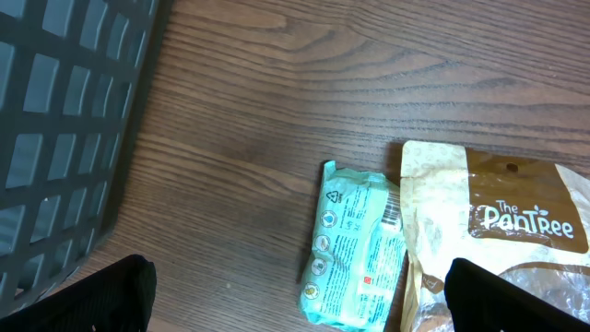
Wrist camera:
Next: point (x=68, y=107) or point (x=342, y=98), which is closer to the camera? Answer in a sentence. That's point (x=68, y=107).
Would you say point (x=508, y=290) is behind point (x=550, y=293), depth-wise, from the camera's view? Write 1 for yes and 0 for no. 0
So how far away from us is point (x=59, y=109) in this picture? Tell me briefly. About 148mm.
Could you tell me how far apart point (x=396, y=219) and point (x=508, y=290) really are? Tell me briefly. approx 158mm
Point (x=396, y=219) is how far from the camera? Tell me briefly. Roughly 226mm from the viewpoint.
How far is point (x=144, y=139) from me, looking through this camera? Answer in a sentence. Its depth is about 257mm.
